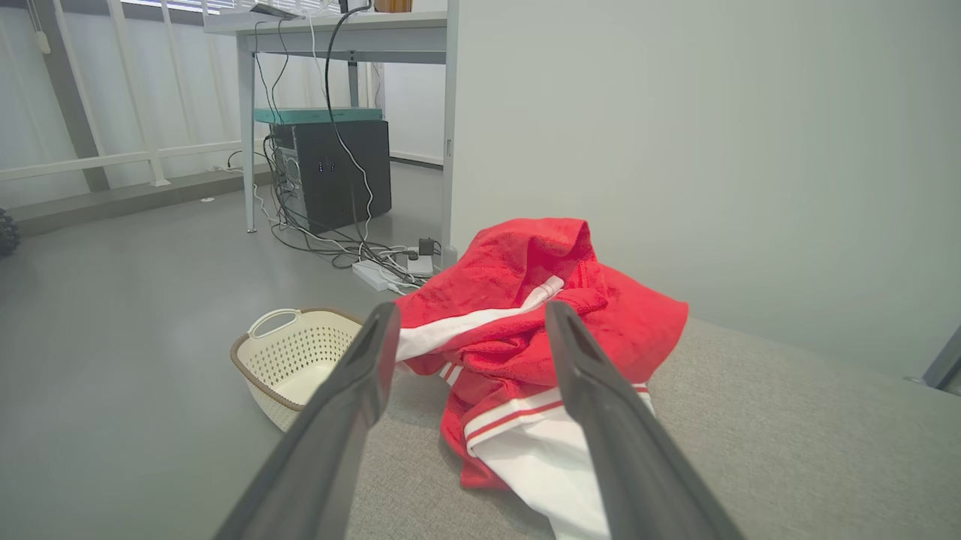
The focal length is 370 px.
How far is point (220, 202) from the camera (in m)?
1.922
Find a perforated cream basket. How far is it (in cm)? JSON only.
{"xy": [275, 353], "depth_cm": 78.0}
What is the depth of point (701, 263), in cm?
70.2
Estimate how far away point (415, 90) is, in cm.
289.9
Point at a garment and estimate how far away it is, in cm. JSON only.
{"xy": [471, 316], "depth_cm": 26.3}
